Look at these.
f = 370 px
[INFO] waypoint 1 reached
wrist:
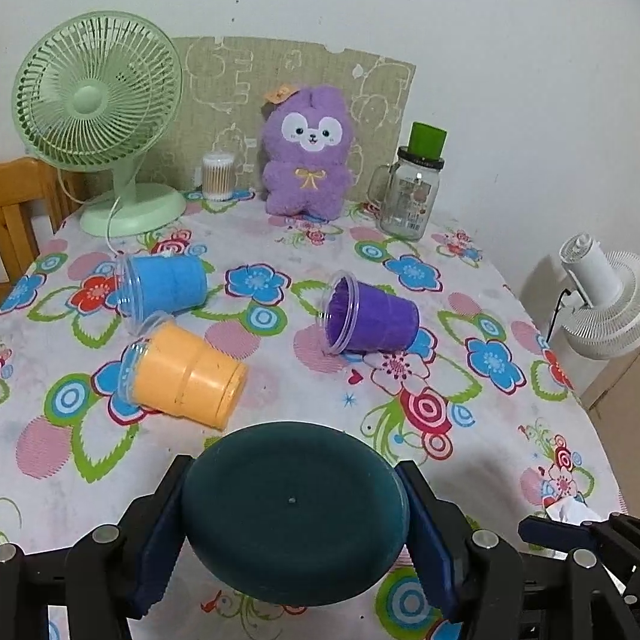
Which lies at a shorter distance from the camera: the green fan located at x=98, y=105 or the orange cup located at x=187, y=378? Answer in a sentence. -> The orange cup is the nearer one.
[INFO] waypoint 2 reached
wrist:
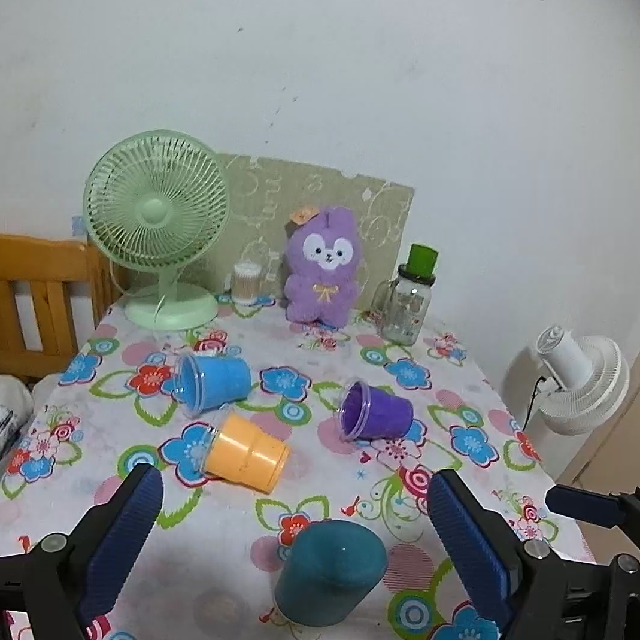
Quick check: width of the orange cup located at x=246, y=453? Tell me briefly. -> Roughly 2.8 inches.
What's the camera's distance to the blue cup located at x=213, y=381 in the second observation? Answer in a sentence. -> I'd estimate 16.5 inches.
